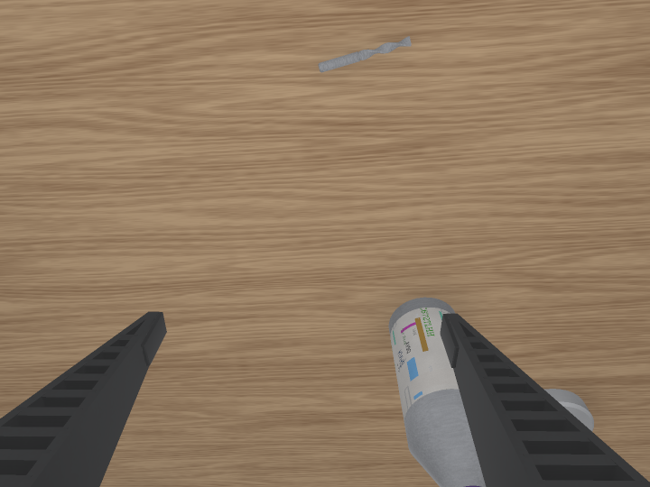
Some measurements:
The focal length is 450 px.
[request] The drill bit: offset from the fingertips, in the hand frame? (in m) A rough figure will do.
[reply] right: 0.03 m, up: 0.08 m, forward: 0.19 m
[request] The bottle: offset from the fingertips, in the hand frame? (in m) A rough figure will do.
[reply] right: 0.08 m, down: 0.14 m, forward: 0.09 m
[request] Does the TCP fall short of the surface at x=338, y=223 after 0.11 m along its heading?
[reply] yep
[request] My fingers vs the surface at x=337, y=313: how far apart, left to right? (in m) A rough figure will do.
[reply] right: 0.02 m
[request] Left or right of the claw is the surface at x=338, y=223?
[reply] right
